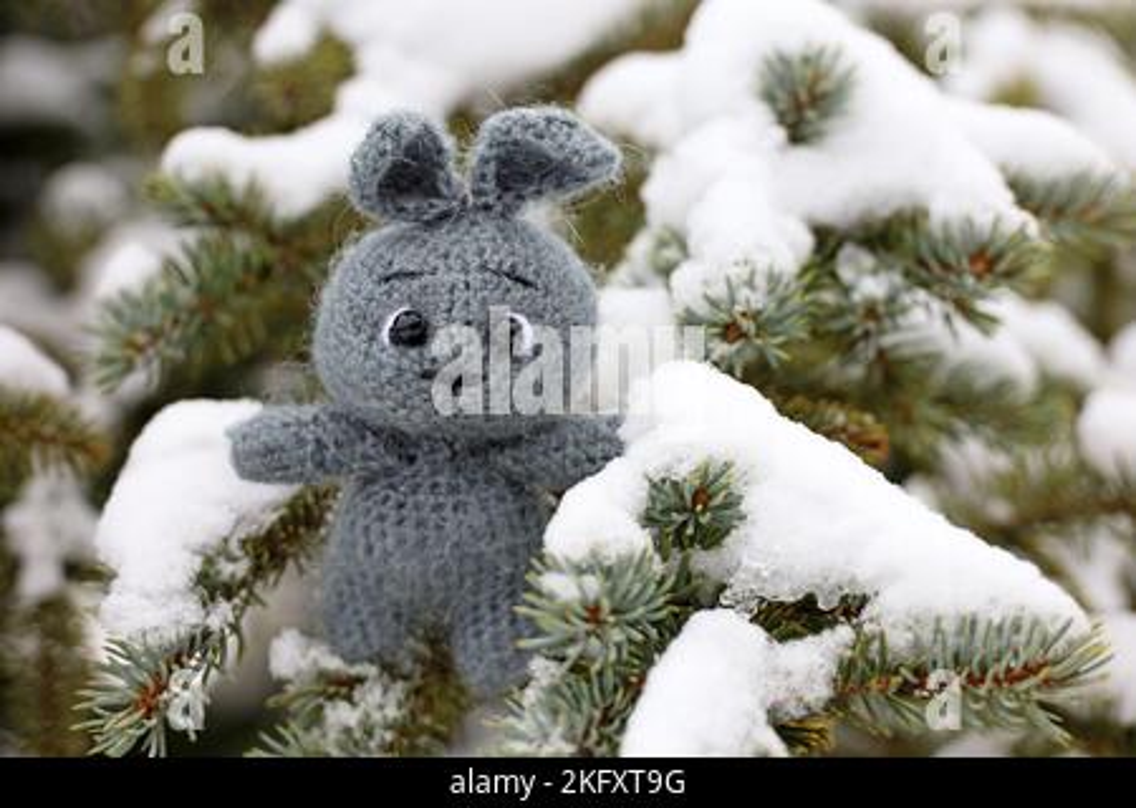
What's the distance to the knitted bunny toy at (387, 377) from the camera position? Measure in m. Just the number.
0.383
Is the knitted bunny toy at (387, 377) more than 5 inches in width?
nope
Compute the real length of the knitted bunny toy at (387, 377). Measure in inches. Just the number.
4.7
